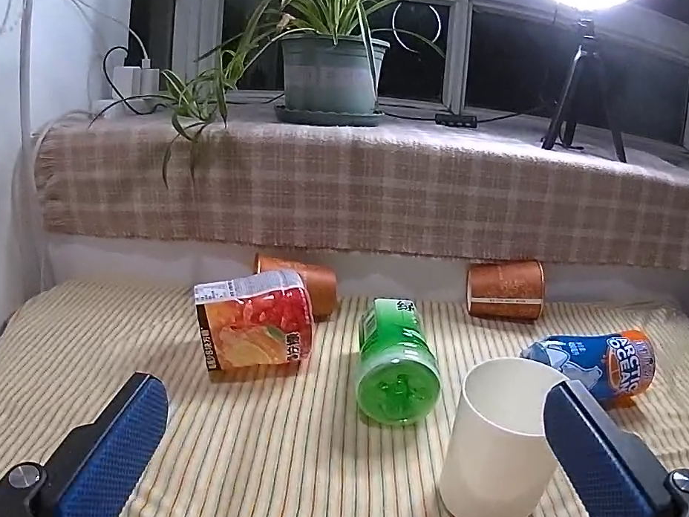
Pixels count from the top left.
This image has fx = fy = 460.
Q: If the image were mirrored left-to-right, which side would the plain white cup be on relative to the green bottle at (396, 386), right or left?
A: left
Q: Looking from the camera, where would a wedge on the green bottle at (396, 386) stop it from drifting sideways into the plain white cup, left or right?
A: right
